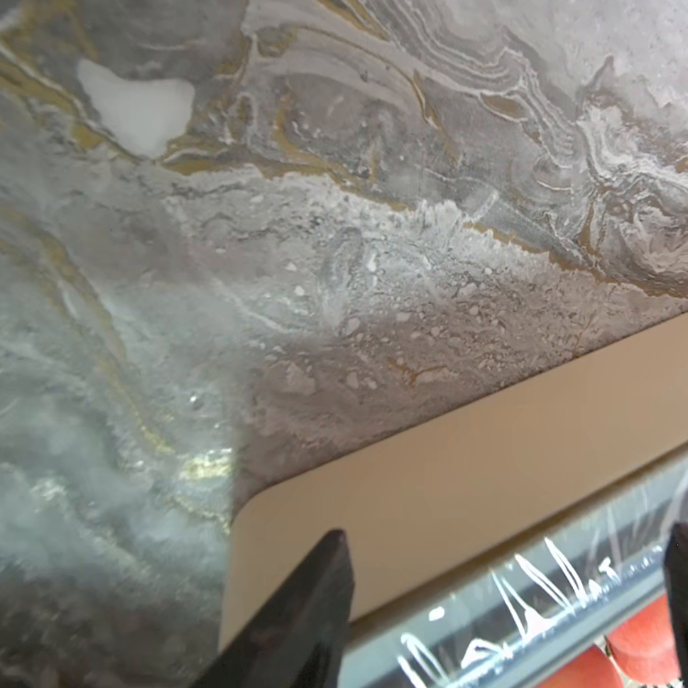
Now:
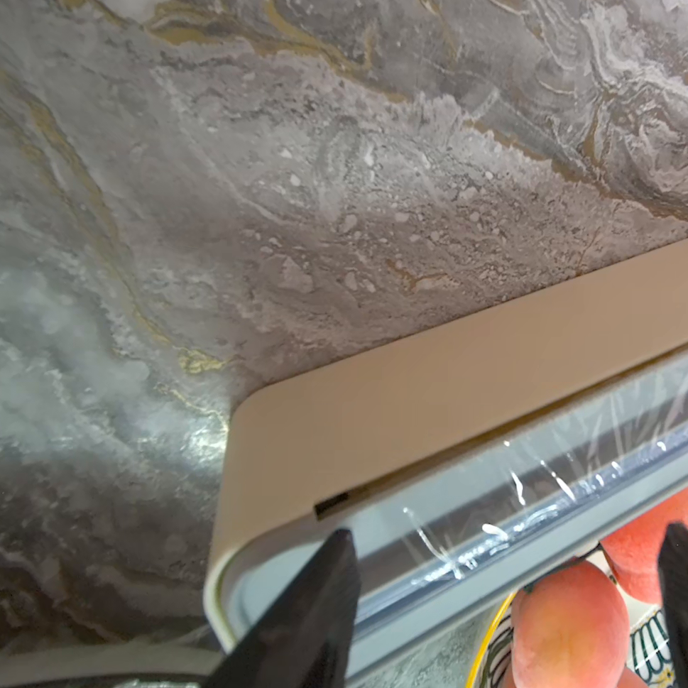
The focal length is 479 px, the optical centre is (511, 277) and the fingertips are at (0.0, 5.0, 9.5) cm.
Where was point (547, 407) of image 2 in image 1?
[549, 520]
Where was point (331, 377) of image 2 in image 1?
[334, 473]
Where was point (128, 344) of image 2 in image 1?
[132, 457]
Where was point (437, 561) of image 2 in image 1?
[438, 687]
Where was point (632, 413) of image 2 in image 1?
[629, 519]
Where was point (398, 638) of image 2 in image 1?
out of view
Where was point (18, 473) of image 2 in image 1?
[20, 590]
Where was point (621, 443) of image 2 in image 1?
[619, 550]
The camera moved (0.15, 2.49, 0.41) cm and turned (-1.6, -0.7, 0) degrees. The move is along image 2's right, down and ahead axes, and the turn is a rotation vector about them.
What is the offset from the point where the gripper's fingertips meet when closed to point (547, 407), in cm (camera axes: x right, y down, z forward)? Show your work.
Same point in image 1: (549, 520)
Lens distortion: small
Without the rotation = (549, 520) rotated by (1.6, 0.7, 0) degrees = (554, 504)
Shift in y = 504 − 407 = 97 px
Pixels from centre = 504 − 277 = 227 px
Depth = (focal length × move down − pixels from centre × move ahead) ÷ shift = (479 × 2.49 − 227 × 0.41) ÷ 97 = (1192.71 − 93.07) ÷ 97 = 1099.64 ÷ 97 = 11.3 cm
Right of the camera ≈ 0.9 cm
Down from the camera ≈ 2.9 cm
From the fingertips = (right, down, depth) − fingertips = (0.9, 2.9, 11.3) − (0.0, 5.0, 9.5) = (0.9, -2.1, 1.8) cm
Between the fingers? no
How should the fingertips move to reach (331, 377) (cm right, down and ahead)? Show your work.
Same point in image 1: (334, 473)
Lens distortion: small, but non-square pixels can throw off triangulation
Depth by eye ≈ 14.3 cm
Right of the camera ≈ -5.4 cm
Down from the camera ≈ 2.8 cm
From the fingertips = (right, down, depth) − fingertips = (-5.4, 2.8, 14.3) − (0.0, 5.0, 9.5) = (-5.4, -2.2, 4.8) cm
Between the fingers? no
